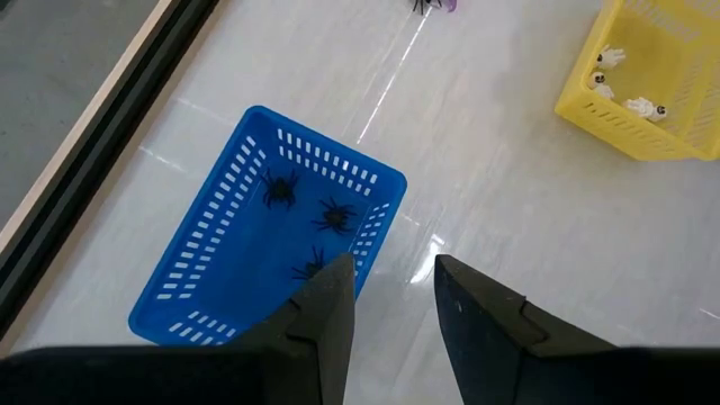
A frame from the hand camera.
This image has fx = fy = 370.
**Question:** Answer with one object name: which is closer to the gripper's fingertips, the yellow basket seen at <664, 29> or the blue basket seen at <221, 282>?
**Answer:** blue basket

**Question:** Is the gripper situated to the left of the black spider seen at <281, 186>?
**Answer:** No.

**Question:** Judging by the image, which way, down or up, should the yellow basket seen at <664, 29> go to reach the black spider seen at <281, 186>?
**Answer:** down

